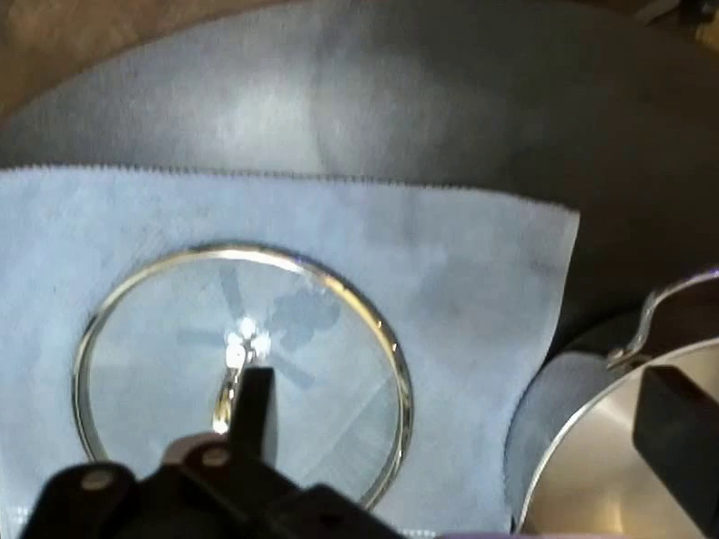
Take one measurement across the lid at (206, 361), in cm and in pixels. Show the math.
Physical size ≈ 24.4 cm
Edges: (80, 346), (409, 387)
Apparent size = √((409 − 80)² + (387 − 346)²) = 332 px
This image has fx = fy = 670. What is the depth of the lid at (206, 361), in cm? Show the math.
Distance from the camera = focal length × physical size ÷ apparent size = 670 × 24.4 ÷ 332 = 49.2 cm
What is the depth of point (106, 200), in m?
0.47
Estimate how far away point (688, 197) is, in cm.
43.9
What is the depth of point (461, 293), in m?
0.46
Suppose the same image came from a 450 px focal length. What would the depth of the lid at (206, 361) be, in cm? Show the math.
Distance from the camera = focal length × physical size ÷ apparent size = 450 × 24.4 ÷ 332 = 33.1 cm
